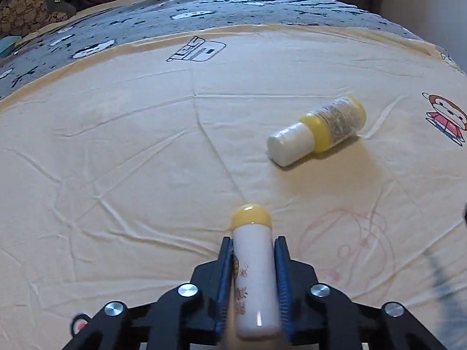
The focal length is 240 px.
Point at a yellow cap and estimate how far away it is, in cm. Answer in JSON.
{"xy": [252, 216], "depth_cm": 12.0}
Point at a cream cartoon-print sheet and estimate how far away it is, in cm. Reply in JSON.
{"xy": [95, 149], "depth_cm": 17.1}
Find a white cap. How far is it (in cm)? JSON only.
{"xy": [290, 144], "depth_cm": 15.4}
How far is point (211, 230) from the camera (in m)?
0.132
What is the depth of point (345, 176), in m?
0.161
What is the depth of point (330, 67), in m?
0.276
